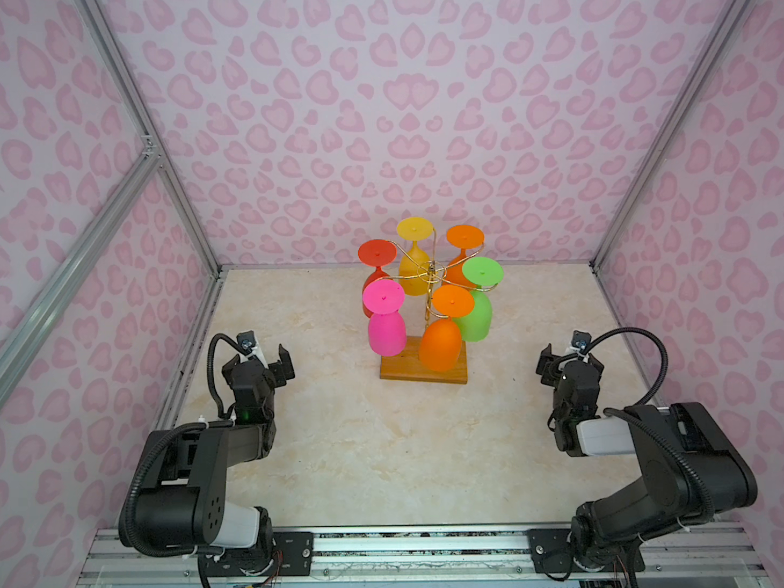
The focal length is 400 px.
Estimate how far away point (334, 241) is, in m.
1.199
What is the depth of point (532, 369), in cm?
100.6
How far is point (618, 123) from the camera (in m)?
0.937
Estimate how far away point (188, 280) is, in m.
1.127
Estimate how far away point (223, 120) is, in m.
0.921
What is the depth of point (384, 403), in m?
0.949
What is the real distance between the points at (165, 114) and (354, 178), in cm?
45.0
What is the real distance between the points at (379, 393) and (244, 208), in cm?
62.5
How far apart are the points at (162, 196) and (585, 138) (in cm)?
104.3
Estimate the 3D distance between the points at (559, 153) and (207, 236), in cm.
98.6
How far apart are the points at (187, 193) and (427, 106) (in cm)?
65.1
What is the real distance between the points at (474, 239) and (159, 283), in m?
0.770
